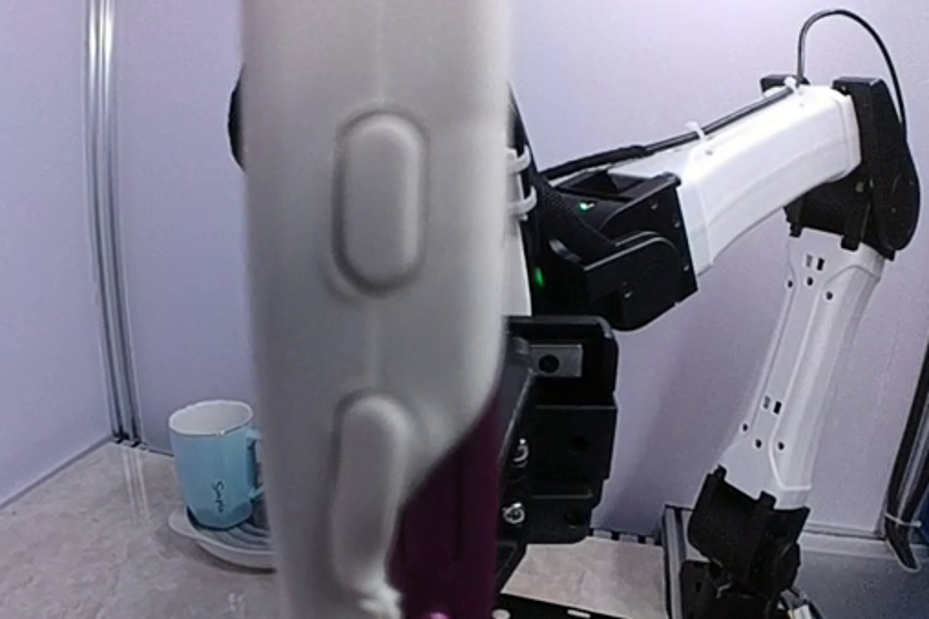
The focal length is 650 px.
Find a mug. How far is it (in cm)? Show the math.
Position in the image: (210, 431)
Edges: (212, 400), (220, 528)
Size in pixels = sqrt((220 - 212)^2 + (528 - 400)^2) = 128 px
Actual size: about 12.7 cm
Distance = focal length * actual size / size in pixels = 650 * 12.7 / 128 = 64.5 cm
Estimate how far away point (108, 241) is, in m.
0.792
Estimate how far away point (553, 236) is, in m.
0.253
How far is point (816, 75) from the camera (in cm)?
49.1
